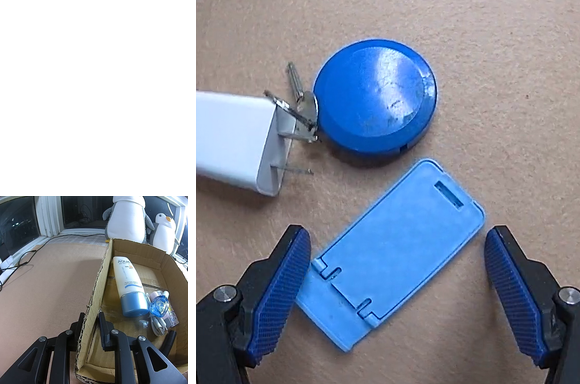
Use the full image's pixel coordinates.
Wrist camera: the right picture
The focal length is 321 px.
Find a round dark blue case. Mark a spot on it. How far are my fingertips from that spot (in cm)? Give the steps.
Where the fingertips would meet: pixel (399, 236), depth: about 12.9 cm
Round dark blue case: pixel (376, 97), depth: about 12.3 cm
Ahead = object depth - fingertip depth = 12.3 - 12.9 = -0.6 cm
Right of the fingertips: about -0.9 cm
Down from the fingertips: about -5.6 cm
Total distance = sqrt(ahead^2 + right^2 + down^2) = sqrt((-0.6)^2 + (-0.9)^2 + (-5.6)^2) = 5.7 cm
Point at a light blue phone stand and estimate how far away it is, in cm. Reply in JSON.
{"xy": [395, 254], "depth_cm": 11.6}
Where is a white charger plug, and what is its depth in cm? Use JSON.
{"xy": [230, 143], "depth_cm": 11.0}
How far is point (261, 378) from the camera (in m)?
0.106
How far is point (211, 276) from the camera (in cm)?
11.9
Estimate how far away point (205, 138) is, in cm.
11.1
